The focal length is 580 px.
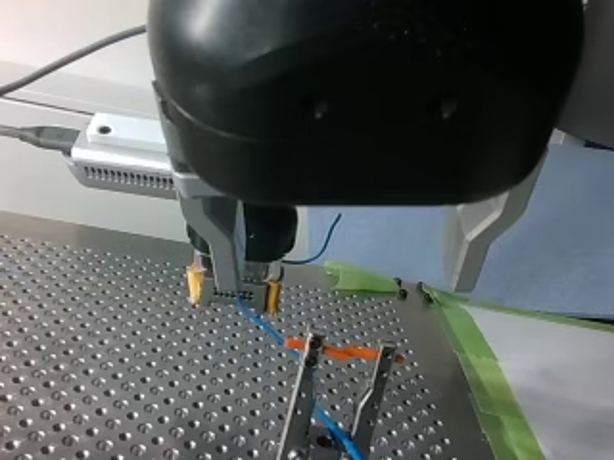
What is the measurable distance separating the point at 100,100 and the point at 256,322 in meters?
0.745

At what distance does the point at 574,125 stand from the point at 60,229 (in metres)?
1.066

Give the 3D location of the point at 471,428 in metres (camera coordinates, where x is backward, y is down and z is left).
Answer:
(-0.444, 0.152, -0.125)

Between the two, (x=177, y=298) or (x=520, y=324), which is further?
(x=520, y=324)

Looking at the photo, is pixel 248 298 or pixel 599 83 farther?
pixel 599 83

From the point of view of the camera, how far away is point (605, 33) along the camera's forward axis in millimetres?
1176

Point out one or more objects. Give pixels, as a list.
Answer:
- cable [273,332]

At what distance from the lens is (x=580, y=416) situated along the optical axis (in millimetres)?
502

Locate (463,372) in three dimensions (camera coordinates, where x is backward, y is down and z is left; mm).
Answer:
(-522, 129, -140)

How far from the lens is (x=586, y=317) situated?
0.730 metres

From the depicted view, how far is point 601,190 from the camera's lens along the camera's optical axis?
985 millimetres

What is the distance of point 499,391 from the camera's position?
0.504m

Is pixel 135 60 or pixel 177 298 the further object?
pixel 135 60

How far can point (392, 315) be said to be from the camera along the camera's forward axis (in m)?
0.603

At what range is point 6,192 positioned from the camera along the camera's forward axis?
1.051m

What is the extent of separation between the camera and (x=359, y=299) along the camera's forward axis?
0.621 metres

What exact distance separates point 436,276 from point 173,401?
0.401 meters

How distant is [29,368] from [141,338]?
8.7cm
